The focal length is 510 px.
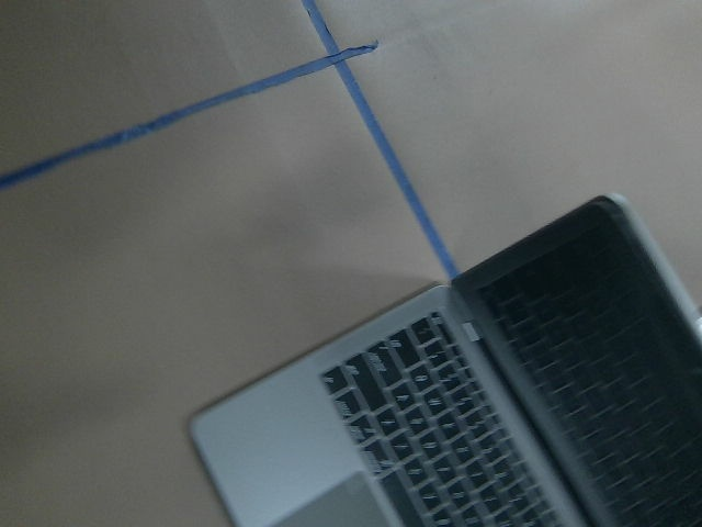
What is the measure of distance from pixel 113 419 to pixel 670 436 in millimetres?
414

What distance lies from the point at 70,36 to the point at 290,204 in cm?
21.8

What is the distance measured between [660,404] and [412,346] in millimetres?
205

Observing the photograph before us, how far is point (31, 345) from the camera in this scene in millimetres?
349

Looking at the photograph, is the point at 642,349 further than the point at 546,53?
No

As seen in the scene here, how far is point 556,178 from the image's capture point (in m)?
0.432

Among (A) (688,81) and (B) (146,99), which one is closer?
(B) (146,99)

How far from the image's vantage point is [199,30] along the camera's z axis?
41.5cm

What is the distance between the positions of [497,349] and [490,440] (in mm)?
67

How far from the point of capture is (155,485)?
341 millimetres

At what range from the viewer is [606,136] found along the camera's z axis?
1.466 feet

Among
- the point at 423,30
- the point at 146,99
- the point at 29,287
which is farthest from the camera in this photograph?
the point at 423,30

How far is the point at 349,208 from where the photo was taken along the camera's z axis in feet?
1.317

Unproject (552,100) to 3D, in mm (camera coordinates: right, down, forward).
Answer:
(176, -145, 447)

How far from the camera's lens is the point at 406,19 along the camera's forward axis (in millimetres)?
444

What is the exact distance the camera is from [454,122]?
0.429m

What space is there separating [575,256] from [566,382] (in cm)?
10.2

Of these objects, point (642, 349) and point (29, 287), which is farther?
point (642, 349)

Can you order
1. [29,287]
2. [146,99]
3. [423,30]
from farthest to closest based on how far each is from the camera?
[423,30], [146,99], [29,287]

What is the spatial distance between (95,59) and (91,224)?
0.440 feet

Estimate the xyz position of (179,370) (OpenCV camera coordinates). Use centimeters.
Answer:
(-12.1, 7.3, 35.9)

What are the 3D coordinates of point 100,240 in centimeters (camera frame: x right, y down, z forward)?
(-18.2, -1.8, 37.0)

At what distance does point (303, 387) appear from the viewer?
0.366 meters
